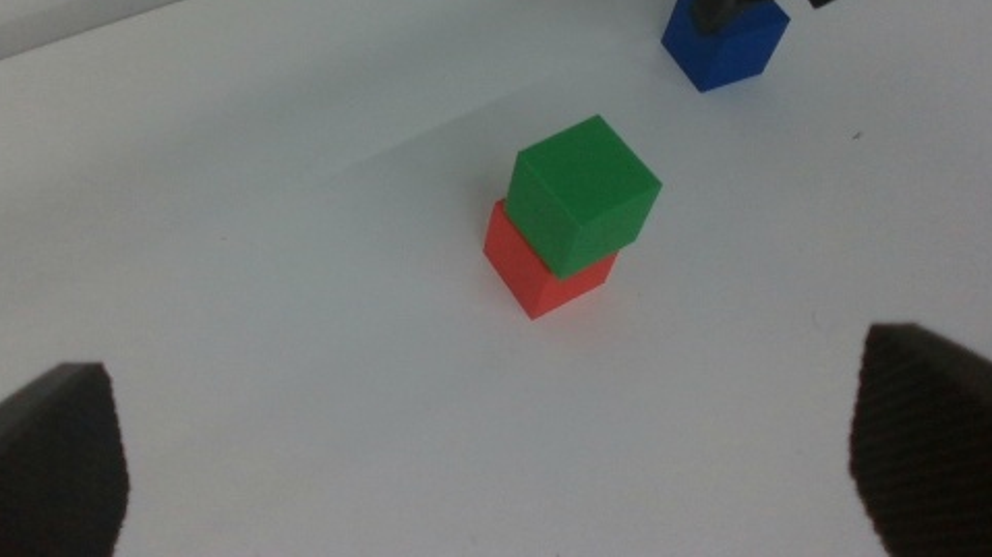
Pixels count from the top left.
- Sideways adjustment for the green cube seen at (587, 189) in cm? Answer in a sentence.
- That's 6.1cm right.
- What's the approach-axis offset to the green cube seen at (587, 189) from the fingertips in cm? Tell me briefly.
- 29.8cm from the fingertips.
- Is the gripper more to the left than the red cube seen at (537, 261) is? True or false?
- True.
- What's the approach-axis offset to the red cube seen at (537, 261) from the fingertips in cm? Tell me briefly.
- 31.7cm more.
